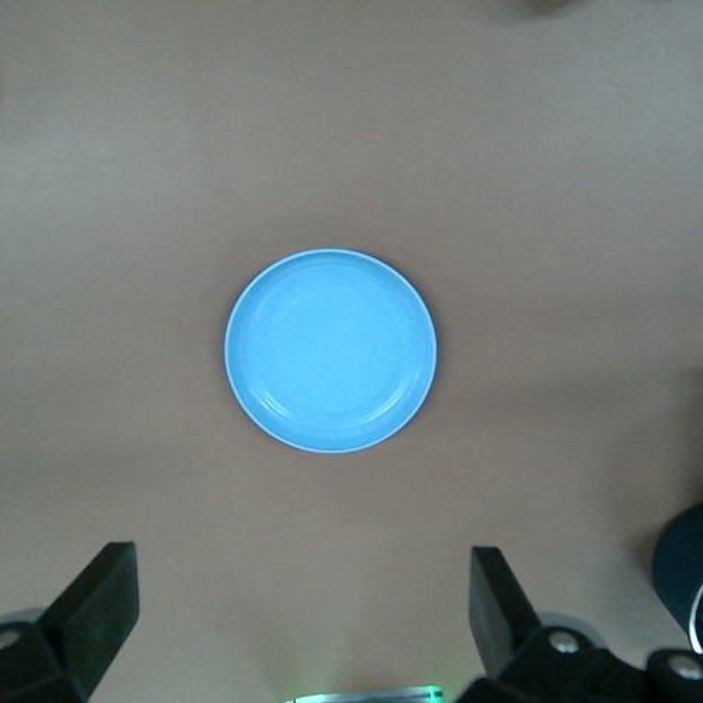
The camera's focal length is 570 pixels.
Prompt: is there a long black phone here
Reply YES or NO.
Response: NO

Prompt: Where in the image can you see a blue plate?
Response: [330, 349]

